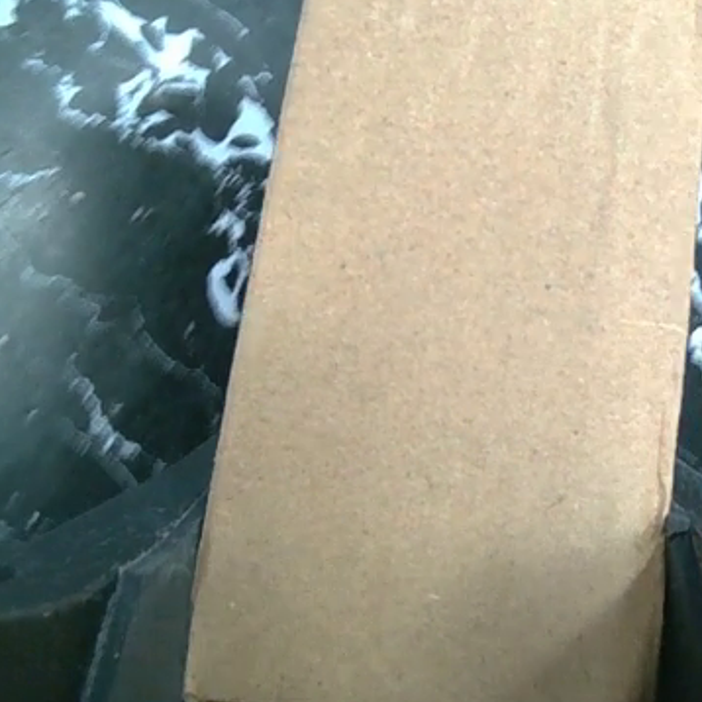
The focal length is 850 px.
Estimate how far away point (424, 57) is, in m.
0.102
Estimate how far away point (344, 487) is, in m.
0.093
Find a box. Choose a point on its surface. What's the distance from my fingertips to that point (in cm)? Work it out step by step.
Where the fingertips would meet: pixel (437, 417), depth ~ 14.9 cm
Box: pixel (428, 577), depth ~ 9.0 cm
Forward = object depth - fingertip depth = 9.0 - 14.9 = -5.9 cm
Right of the fingertips ~ 0.0 cm
Down from the fingertips ~ 1.0 cm
Total distance = sqrt(forward**2 + right**2 + down**2) = sqrt((-5.9)**2 + 0.0**2 + 1.0**2) = 6.0 cm
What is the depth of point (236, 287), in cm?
27.5
